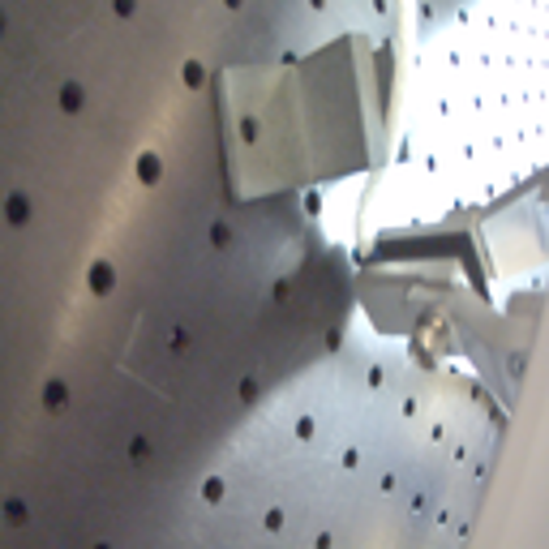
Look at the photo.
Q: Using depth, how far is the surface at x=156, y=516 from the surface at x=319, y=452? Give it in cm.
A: 5.7 centimetres
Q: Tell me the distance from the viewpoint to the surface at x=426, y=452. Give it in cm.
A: 18.2 centimetres.
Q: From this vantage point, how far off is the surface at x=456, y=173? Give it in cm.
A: 19.4 centimetres from the camera.
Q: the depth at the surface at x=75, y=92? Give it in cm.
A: Around 10.4 centimetres.
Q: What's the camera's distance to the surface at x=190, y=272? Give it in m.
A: 0.118 metres from the camera.
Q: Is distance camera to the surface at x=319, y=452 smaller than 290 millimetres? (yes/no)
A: yes
